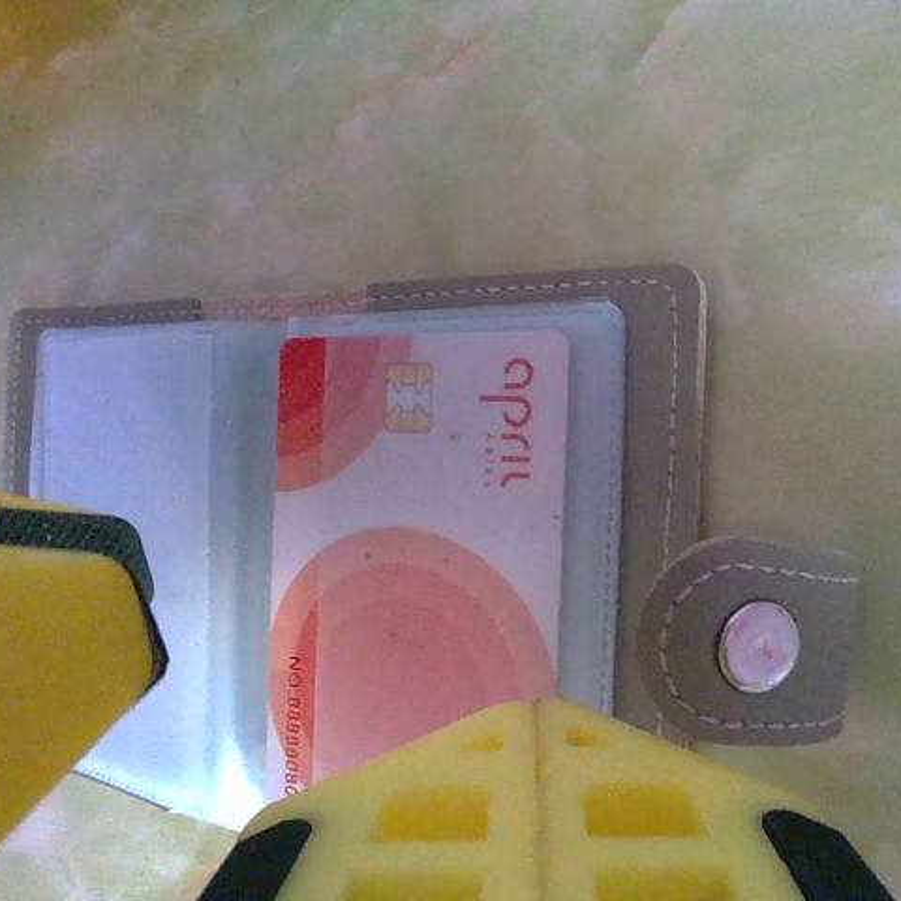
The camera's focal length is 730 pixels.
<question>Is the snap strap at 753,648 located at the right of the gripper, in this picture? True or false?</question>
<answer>True.</answer>
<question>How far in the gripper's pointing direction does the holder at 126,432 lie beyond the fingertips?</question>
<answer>~67 mm.</answer>
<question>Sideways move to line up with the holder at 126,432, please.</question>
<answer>83 mm to the left.</answer>
